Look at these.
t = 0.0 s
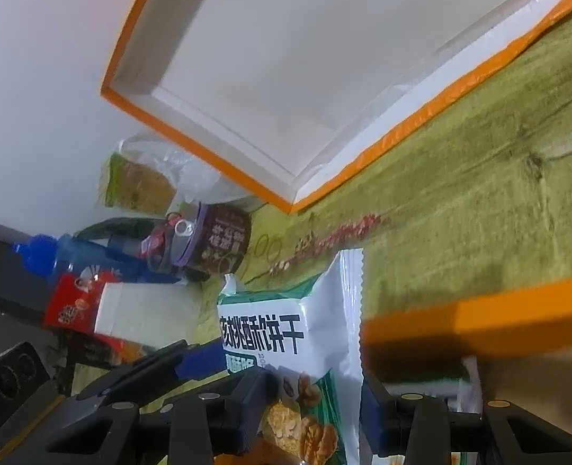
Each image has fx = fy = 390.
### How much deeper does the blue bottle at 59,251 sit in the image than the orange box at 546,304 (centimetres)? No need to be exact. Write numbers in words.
fifty centimetres

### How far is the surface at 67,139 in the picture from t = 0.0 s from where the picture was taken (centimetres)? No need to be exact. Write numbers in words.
fifty-seven centimetres

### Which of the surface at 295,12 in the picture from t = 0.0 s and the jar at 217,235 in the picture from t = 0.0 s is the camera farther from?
the jar at 217,235 in the picture from t = 0.0 s

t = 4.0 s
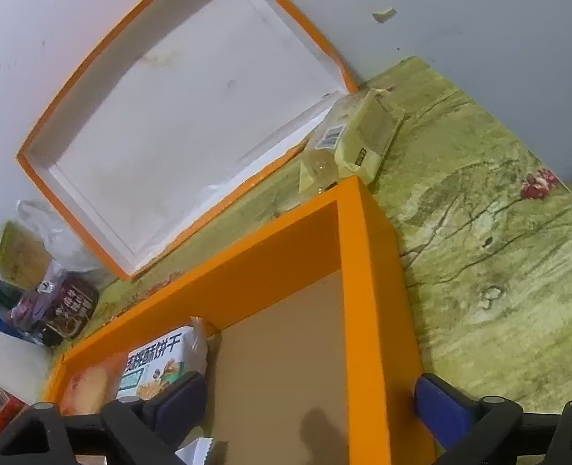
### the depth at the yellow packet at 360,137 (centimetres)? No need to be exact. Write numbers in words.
thirty-two centimetres

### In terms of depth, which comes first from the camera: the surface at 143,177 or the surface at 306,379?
the surface at 306,379

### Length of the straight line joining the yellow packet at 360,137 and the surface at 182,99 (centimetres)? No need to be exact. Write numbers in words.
twenty-seven centimetres

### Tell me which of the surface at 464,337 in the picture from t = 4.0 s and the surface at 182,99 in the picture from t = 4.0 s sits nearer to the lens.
the surface at 464,337 in the picture from t = 4.0 s

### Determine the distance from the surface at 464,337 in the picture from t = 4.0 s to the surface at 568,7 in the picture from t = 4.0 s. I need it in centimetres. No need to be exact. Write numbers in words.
fifty-seven centimetres

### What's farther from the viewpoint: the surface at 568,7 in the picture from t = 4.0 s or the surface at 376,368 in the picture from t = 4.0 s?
the surface at 568,7 in the picture from t = 4.0 s

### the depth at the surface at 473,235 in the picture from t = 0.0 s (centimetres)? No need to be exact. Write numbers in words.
twenty-five centimetres

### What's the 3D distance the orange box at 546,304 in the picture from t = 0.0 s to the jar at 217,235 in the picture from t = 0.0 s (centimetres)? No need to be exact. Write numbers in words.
forty-four centimetres

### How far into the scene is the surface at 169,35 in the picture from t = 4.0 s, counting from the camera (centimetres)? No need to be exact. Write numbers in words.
forty-five centimetres

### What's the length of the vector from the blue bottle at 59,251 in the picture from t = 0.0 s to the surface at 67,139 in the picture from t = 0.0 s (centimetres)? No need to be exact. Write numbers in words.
twenty-one centimetres

